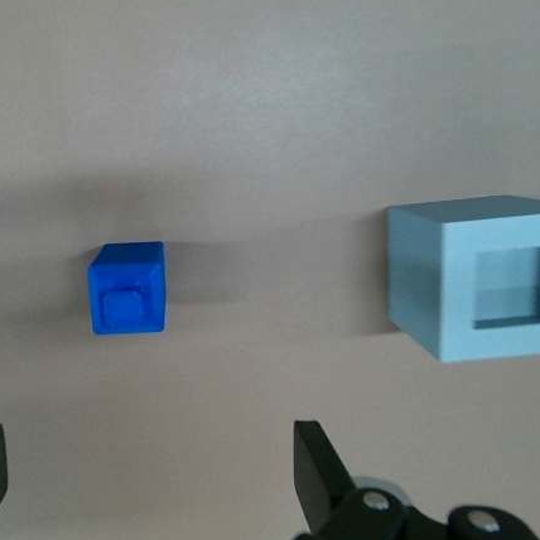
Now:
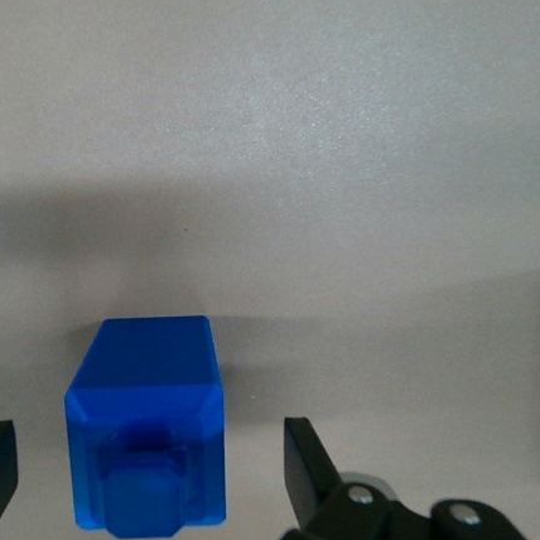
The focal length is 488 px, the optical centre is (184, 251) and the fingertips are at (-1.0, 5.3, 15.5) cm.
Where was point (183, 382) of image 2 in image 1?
[143, 263]
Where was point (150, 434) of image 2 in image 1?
[127, 284]
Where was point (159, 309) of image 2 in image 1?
[136, 238]
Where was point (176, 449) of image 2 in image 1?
[139, 290]
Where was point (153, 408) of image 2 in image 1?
[128, 273]
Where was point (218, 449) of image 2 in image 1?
[160, 292]
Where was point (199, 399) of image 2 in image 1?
[150, 268]
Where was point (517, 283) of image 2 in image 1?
[337, 221]
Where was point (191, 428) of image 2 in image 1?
[146, 281]
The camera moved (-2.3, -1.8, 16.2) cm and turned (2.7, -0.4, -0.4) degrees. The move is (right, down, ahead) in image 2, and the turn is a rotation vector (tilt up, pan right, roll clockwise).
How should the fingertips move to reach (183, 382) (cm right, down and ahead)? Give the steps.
Match in image 1: (143, 263)
Lens distortion: small
With the camera's turn undone = (143, 263) rotated by (-2.7, 0.4, 0.4) degrees = (146, 286)
Parallax in y = 286 - 382 = -96 px
Pixels from centre = 286 - 251 = 35 px
Depth = (focal length * move down - pixels from centre * move ahead) / parallax = (488 * (-1.8) - 35 * 16.2) / (-96) = (-878.4 - 567) / (-96) = -1445.4 / (-96) = 15.1 cm
Right of the camera = (x - centre x) * depth / focal length = (183 - 184) * 15.1 / 488 = 0.0 cm
Down from the camera = (y - centre y) * depth / focal length = (382 - 251) * 15.1 / 488 = 4.1 cm
From the fingertips = (right, down, depth) - fingertips = (0.0, 4.1, 15.1) - (-1.0, 5.3, 15.5) = (1.0, -1.2, -0.4) cm
Between the fingers? maybe
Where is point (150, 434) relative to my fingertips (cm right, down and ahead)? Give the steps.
Match in image 1: (127, 284)
Lens distortion: small
With the camera's turn undone = (127, 284) rotated by (-2.7, 0.4, 0.4) degrees = (130, 307)
Parallax in y = 307 - 434 = -127 px
Pixels from centre = 307 - 251 = 56 px
Depth = (focal length * move down - pixels from centre * move ahead) / parallax = (488 * (-1.8) - 56 * 16.2) / (-127) = (-878.4 - 907.2) / (-127) = -1785.6 / (-127) = 14.1 cm
Right of the camera = (x - centre x) * depth / focal length = (150 - 184) * 14.1 / 488 = -1.0 cm
Down from the camera = (y - centre y) * depth / focal length = (434 - 251) * 14.1 / 488 = 5.3 cm
From the fingertips = (right, down, depth) - fingertips = (-1.0, 5.3, 14.1) - (-1.0, 5.3, 15.5) = (0.0, 0.0, -1.4) cm
Between the fingers? yes
